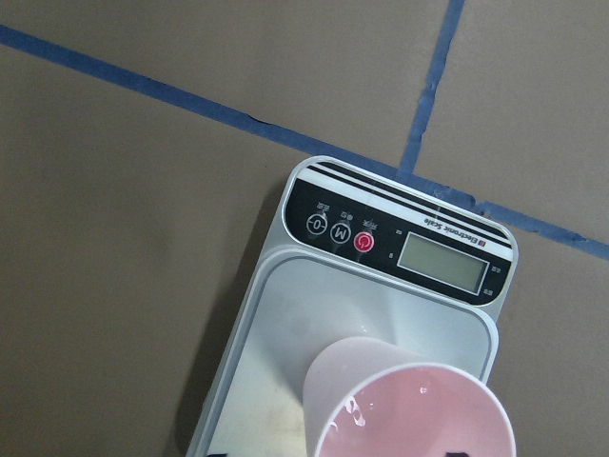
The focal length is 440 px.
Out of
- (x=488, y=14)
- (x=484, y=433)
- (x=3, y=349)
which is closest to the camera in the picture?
(x=484, y=433)

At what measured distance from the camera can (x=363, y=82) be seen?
10.68 inches

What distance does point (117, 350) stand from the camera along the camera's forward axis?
253mm

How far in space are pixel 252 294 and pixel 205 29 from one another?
15.5 cm

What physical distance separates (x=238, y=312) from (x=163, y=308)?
0.043 m

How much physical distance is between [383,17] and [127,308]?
232 millimetres

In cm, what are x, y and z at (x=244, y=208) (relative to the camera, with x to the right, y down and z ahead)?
(-3.6, -1.3, 26.2)

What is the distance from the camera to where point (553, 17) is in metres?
0.289

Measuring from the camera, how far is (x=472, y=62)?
0.281m

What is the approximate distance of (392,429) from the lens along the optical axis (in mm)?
237

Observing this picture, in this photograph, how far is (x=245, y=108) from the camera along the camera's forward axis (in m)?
0.261

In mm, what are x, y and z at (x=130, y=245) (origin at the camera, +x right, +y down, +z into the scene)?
(-100, 8, 253)

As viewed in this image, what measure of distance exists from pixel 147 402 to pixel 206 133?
0.523 feet

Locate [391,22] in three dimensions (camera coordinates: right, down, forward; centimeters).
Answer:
(5.3, -12.9, 27.3)

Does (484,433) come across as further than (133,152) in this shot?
No

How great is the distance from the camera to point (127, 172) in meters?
0.252

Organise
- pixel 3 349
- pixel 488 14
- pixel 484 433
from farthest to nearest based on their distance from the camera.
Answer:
pixel 488 14 → pixel 3 349 → pixel 484 433

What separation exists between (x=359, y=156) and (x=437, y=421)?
15.4 cm

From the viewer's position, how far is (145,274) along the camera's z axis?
0.255 meters

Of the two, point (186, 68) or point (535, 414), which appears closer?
point (186, 68)

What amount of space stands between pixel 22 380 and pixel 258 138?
0.626 ft

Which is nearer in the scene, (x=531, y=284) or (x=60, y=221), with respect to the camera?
(x=60, y=221)

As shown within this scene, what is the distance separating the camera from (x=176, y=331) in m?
0.258
